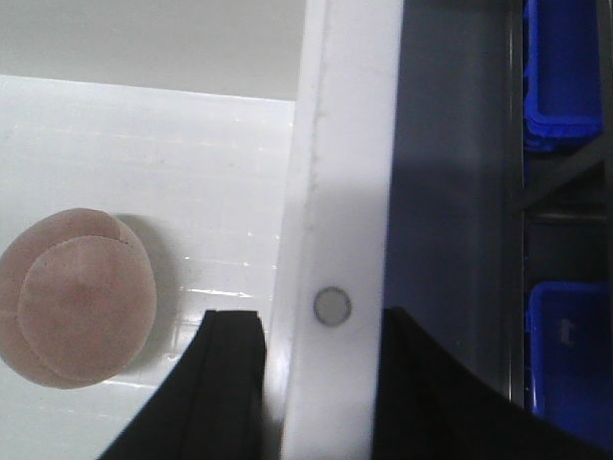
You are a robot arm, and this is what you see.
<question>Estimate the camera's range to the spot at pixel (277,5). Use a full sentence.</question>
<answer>The estimated depth of the spot at pixel (277,5) from the camera is 9.2 inches.</answer>
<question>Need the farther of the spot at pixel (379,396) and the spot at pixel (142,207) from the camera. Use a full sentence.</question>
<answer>Between the spot at pixel (379,396) and the spot at pixel (142,207), the object deeper in the scene is the spot at pixel (142,207).</answer>
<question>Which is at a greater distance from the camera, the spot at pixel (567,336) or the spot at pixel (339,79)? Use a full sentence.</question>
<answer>Ranking the spot at pixel (567,336) and the spot at pixel (339,79) by depth, the farther comes out as the spot at pixel (567,336).</answer>
